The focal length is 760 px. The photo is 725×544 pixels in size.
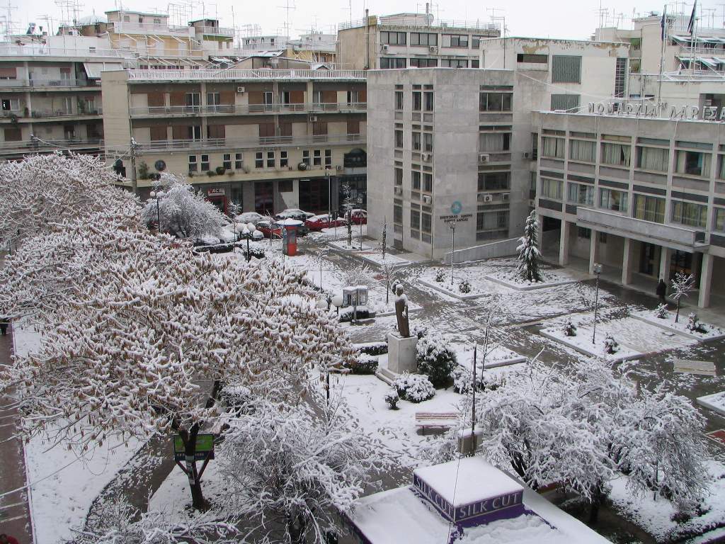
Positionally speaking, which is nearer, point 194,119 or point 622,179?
point 622,179

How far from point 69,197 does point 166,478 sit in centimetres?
2231

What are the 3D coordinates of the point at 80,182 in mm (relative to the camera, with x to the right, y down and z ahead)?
(-15377, -4881, 41406)

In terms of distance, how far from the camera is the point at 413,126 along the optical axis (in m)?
50.8

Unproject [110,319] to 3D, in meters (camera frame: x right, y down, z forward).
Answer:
(-6.83, 1.30, 20.61)

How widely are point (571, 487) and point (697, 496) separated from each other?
3.81 metres

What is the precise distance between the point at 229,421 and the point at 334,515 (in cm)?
352

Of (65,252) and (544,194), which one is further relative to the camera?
(544,194)

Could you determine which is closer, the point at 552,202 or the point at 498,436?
the point at 498,436

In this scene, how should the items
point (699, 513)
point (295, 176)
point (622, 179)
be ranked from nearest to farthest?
point (699, 513)
point (622, 179)
point (295, 176)

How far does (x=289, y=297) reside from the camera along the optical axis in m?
26.9

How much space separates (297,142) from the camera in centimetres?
6512

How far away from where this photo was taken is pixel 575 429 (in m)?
20.1

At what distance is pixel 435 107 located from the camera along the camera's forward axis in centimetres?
4831

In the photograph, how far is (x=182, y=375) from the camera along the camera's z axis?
19562 millimetres

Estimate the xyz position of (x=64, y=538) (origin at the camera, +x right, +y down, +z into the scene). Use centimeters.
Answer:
(-808, 723, 2061)

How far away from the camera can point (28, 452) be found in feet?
82.8

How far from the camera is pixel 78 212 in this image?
39.2 m

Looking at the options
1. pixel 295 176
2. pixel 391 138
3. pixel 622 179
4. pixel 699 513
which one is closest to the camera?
pixel 699 513

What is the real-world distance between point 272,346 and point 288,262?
92.3 ft

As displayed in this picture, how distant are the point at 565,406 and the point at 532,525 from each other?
427cm

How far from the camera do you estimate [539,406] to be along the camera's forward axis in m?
20.9

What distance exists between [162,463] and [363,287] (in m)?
16.6
